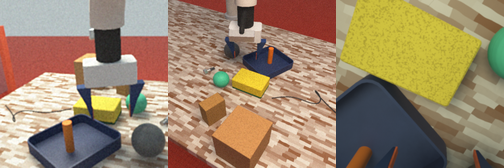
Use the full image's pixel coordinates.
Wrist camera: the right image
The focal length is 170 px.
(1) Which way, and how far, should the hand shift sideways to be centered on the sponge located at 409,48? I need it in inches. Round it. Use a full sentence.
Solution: The side offset from the fingertips to the sponge located at 409,48 works out to 1in left.
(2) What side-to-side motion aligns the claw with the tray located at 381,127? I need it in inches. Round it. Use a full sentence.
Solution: The left/right displacement of the tray located at 381,127 relative to the tool tip is 3in left.
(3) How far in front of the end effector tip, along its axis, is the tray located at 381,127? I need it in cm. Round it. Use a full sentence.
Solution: In the gripper's forward direction, the gap from the tips to the tray located at 381,127 measures 5cm.
